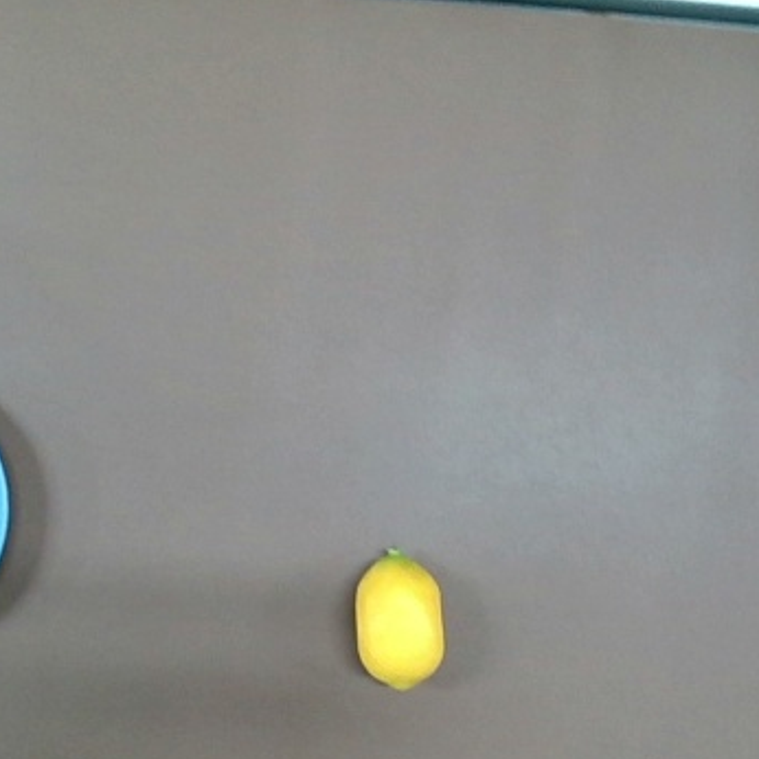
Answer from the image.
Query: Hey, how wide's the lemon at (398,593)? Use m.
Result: Roughly 0.06m
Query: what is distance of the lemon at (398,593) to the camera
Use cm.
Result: Roughly 55cm
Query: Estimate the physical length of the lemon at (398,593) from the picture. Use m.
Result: Roughly 0.09m
